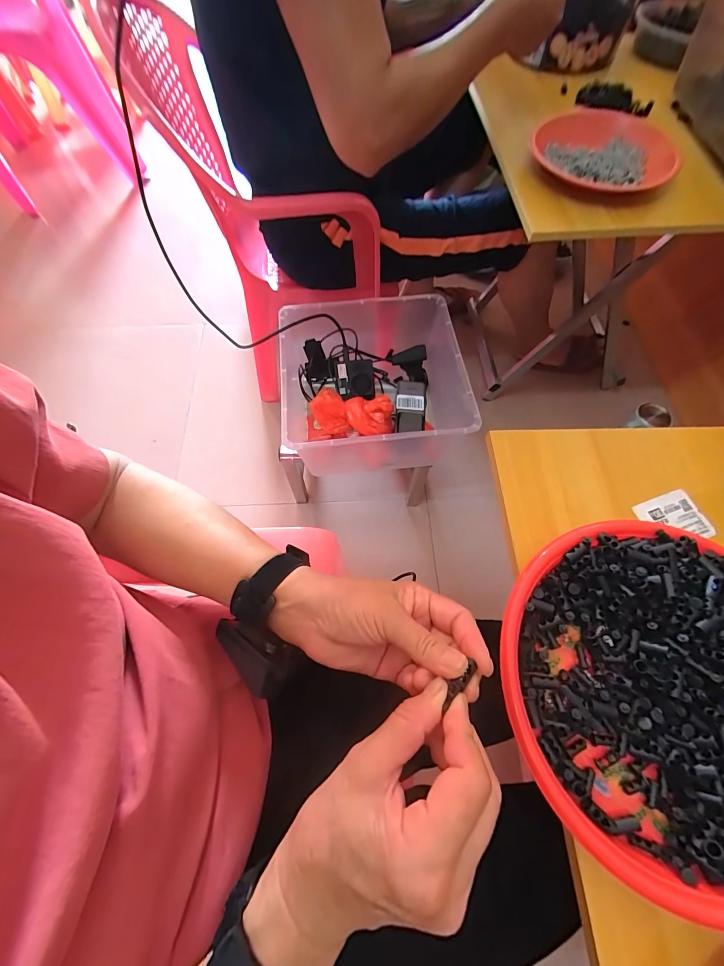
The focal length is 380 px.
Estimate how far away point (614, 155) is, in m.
0.546
